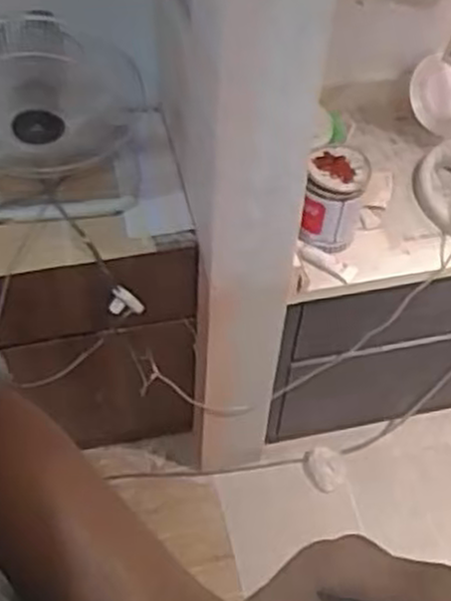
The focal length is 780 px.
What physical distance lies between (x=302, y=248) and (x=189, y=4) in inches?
23.89

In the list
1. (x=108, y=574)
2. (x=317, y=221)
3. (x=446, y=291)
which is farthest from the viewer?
(x=446, y=291)

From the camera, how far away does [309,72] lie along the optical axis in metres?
1.379

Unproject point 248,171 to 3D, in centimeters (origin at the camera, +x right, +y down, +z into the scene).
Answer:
(4.4, -25.1, 151.4)

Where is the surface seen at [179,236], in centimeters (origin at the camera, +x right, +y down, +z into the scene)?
(-10.3, -14.5, 175.0)

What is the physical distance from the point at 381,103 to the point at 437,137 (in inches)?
7.08

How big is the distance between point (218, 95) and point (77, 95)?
0.292 metres

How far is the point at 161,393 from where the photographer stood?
2055 mm

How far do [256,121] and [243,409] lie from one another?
92.2 cm

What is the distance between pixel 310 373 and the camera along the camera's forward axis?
82.15 inches

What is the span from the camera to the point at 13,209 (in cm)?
175.2

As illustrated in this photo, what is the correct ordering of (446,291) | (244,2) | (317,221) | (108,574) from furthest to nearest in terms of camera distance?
(446,291) → (317,221) → (244,2) → (108,574)

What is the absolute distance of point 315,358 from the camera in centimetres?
204.5

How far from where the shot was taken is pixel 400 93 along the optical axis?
2.084 metres

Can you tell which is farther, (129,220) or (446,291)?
(446,291)

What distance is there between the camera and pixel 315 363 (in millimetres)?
2063

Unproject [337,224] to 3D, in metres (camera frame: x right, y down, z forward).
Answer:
(0.250, -0.172, 1.762)

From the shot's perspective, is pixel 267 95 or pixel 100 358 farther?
pixel 100 358

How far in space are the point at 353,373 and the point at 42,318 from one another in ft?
2.802

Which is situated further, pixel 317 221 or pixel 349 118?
pixel 349 118

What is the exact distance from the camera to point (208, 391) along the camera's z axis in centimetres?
207.8

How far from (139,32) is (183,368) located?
839 millimetres

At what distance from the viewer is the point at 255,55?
1427 mm
